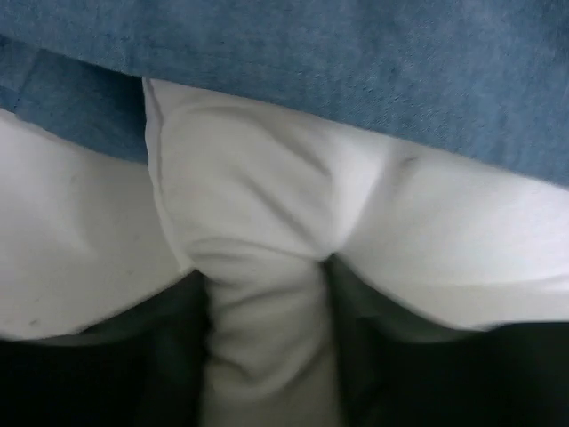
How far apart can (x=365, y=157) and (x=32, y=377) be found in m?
0.114

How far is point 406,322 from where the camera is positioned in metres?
0.076

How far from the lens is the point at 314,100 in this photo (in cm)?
11.7

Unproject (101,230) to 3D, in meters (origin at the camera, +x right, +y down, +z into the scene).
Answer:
(-0.099, 0.008, 0.186)

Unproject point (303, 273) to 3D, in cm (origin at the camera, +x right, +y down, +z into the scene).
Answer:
(0.5, 2.0, 12.1)

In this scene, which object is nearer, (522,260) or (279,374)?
(279,374)

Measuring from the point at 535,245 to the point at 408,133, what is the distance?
0.082m

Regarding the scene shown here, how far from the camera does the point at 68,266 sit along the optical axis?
0.176 m

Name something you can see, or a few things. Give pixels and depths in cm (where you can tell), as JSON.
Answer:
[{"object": "pillow", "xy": [268, 338], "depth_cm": 11.1}, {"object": "blue pillowcase", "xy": [356, 72]}]

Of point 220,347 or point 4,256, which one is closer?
point 220,347

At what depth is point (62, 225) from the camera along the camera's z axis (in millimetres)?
175

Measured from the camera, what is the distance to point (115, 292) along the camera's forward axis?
0.616 feet

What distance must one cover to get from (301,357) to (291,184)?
0.184ft

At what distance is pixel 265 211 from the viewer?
0.118 metres

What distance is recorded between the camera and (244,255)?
115mm

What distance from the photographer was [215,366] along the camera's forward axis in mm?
109

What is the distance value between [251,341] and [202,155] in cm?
6.3
